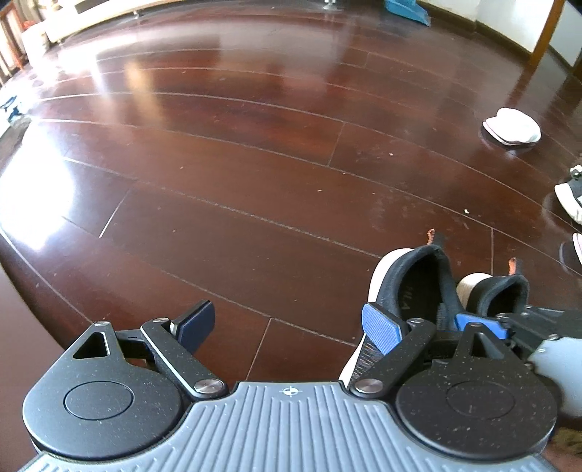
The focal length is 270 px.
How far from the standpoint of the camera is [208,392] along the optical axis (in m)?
0.060

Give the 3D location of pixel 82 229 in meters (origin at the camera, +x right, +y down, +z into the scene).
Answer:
(-0.365, -0.025, 0.373)

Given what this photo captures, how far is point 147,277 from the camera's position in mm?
340

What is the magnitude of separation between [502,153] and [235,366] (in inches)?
25.57

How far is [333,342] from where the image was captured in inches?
12.01

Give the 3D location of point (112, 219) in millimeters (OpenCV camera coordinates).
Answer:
(-295, -41, 379)

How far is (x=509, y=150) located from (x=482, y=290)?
41.7 cm

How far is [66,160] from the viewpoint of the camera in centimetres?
44.9

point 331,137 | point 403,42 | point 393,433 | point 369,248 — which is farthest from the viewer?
point 403,42

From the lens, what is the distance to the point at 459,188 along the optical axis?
15.56 inches

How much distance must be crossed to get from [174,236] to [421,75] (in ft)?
2.254

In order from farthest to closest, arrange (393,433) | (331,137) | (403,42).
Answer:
(403,42), (331,137), (393,433)

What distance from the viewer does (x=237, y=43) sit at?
0.616 m

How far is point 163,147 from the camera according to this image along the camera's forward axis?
0.438 metres

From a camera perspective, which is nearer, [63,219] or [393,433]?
[393,433]

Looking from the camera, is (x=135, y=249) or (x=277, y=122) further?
(x=277, y=122)

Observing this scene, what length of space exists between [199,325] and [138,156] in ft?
1.470

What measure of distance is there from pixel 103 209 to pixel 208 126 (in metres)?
0.241

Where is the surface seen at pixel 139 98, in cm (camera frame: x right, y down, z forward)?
(-36.9, -35.5, 51.9)

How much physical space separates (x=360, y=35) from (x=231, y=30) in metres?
0.410

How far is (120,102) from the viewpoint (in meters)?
0.520

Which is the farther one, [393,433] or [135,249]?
[135,249]

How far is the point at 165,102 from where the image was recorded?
499mm
